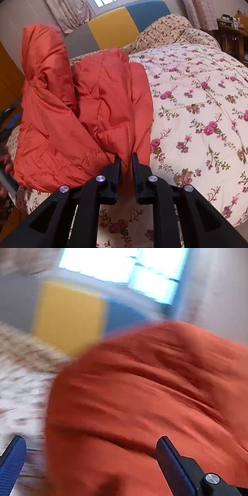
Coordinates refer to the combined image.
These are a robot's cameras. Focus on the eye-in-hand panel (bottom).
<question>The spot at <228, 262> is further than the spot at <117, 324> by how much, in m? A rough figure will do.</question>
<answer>roughly 0.3 metres</answer>
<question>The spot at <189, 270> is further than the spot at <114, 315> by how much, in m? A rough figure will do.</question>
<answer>roughly 0.3 metres</answer>
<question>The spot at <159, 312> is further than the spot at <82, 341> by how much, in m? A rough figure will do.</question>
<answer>roughly 0.6 metres</answer>
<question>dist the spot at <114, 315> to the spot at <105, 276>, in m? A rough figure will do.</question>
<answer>roughly 0.6 metres</answer>
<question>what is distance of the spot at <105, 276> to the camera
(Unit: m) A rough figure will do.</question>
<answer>roughly 1.5 metres</answer>
